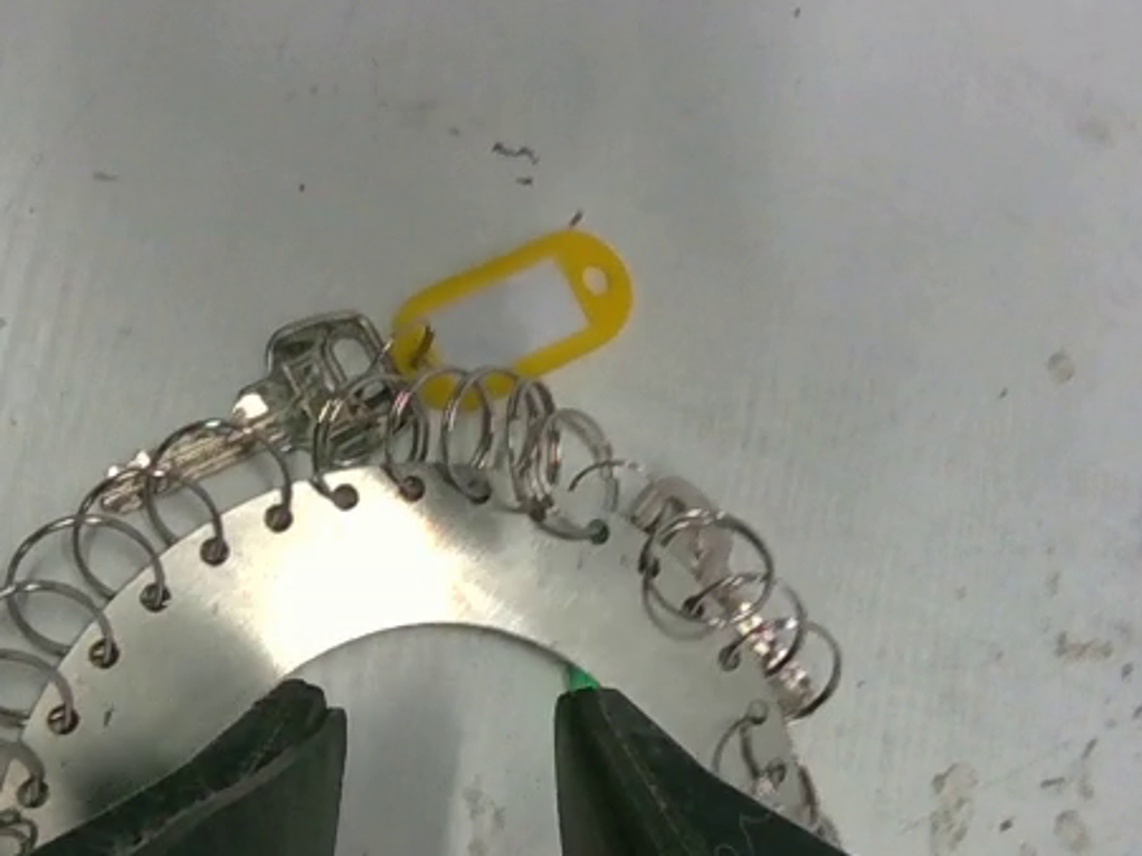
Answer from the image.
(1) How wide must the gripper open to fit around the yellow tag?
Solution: 0.022 metres.
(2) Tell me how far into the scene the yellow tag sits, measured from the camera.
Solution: 0.198 metres.
